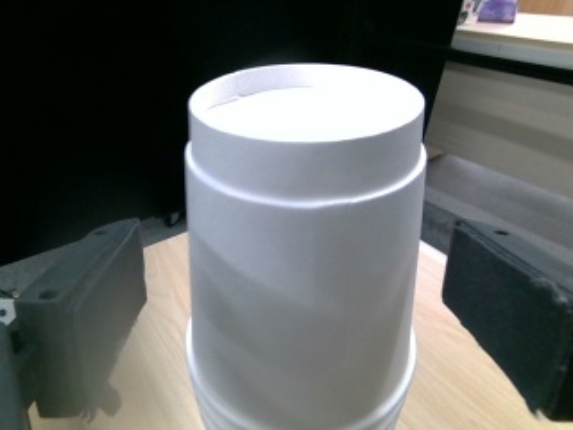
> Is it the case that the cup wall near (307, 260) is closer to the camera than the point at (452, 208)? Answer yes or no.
yes
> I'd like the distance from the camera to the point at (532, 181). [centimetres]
147.5 cm
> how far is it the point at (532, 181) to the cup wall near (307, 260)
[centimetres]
164.9 cm
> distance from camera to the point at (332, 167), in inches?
3.3 in
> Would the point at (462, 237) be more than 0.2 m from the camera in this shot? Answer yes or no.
no
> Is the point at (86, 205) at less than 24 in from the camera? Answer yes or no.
no
